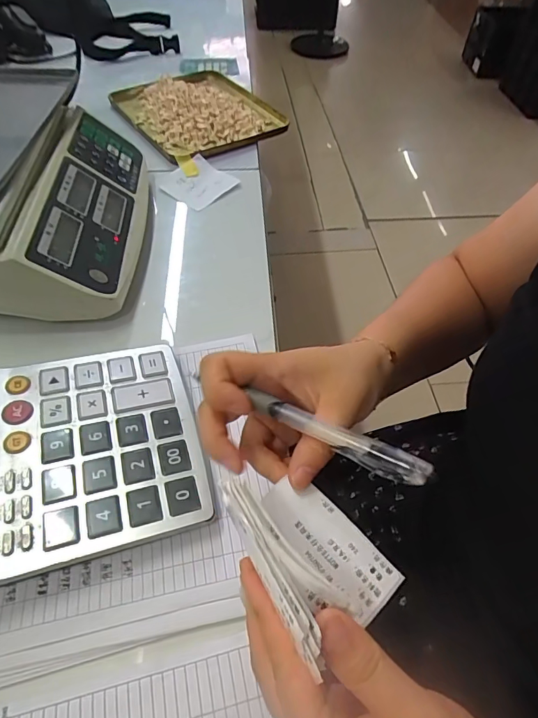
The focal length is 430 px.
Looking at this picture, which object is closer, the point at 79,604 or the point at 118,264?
the point at 79,604

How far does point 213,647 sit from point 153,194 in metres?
0.50

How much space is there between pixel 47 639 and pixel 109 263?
0.30m

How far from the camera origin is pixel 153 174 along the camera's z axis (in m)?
0.57

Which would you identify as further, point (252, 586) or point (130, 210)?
point (130, 210)

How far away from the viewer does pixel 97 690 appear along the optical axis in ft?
0.80

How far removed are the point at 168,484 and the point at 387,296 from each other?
174.4 centimetres

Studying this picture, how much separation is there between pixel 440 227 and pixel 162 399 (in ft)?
6.28

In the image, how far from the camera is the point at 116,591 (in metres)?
0.27

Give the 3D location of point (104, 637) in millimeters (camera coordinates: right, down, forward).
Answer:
(-98, 166, 257)

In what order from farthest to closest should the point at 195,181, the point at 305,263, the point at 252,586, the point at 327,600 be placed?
the point at 305,263, the point at 195,181, the point at 252,586, the point at 327,600

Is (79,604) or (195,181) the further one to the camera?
(195,181)

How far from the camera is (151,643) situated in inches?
10.08

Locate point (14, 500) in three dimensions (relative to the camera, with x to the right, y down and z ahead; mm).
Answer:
(-163, 90, 274)

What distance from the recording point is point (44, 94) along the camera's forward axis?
534 mm

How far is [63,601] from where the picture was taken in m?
0.27

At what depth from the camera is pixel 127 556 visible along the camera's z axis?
0.926ft

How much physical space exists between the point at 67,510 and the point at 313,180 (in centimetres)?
195.7

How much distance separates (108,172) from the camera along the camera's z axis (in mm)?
489

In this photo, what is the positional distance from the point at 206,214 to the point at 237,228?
5.7 centimetres

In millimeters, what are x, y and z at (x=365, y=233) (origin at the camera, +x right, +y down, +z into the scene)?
(402, -521, 1789)

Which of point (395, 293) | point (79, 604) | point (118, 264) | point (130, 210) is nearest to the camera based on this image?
point (79, 604)

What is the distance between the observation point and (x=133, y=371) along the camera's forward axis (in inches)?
13.79
